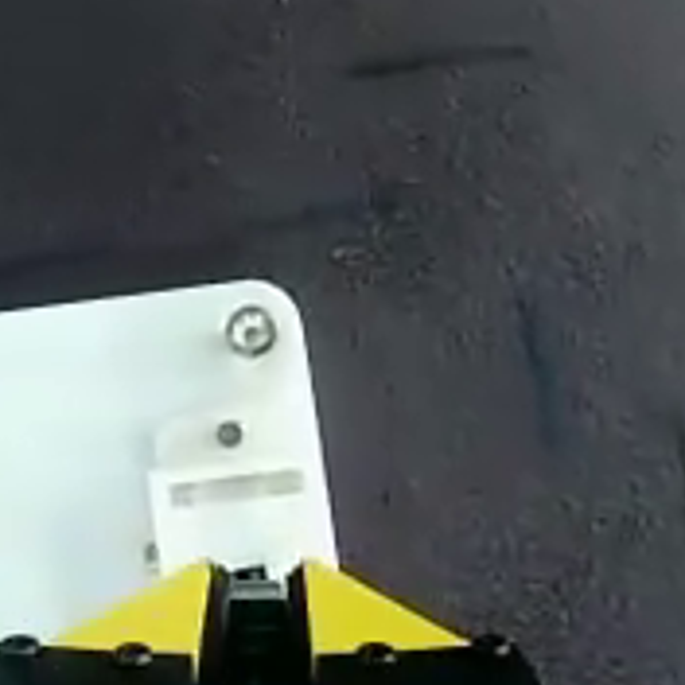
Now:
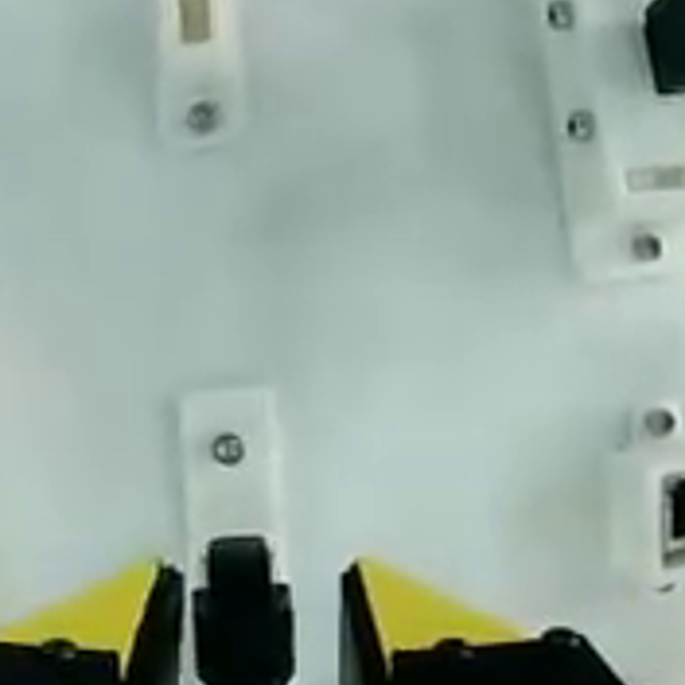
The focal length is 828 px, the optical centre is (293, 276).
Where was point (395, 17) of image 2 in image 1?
[30, 527]
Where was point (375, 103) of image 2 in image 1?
[16, 611]
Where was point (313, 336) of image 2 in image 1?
out of view
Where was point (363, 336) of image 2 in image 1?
out of view
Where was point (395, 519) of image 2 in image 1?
out of view
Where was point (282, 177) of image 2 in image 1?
out of view
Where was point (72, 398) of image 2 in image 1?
out of view
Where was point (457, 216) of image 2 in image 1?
out of view
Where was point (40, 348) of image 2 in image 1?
out of view
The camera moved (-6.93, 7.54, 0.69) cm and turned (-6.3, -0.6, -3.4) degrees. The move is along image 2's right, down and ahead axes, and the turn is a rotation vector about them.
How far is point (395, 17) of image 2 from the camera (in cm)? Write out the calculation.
Match in image 1: (30, 527)
Lens distortion: too large to triangulate
Estimated depth: about 14.4 cm
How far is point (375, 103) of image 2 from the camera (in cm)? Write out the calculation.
Match in image 1: (16, 611)
Lens distortion: too large to triangulate
Estimated depth: about 14.2 cm
